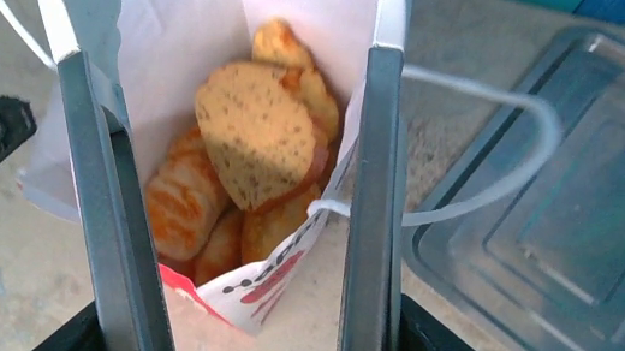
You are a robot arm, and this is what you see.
(1) What gripper opening do I need for the bread at (266, 148)?
a: 176 mm
b: 81 mm
c: 38 mm
Solution: b
(2) How far away does the bread at (266, 148) sit from the point where this was shot?
a: 52 mm
b: 340 mm
c: 97 mm
d: 182 mm
Solution: b
(3) Distance of the tray from the lens?
a: 837 mm
b: 228 mm
c: 436 mm
Solution: c
